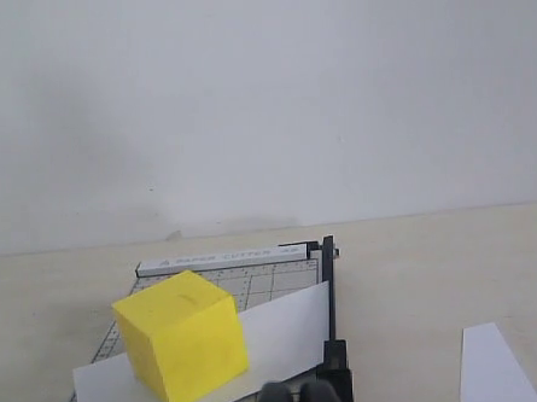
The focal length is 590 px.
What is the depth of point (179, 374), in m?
0.375
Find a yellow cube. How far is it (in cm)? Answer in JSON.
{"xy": [181, 326], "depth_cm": 36.7}
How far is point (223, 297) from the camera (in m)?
0.385
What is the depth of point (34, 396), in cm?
48.0
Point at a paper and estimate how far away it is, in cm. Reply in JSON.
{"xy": [497, 391], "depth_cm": 40.9}
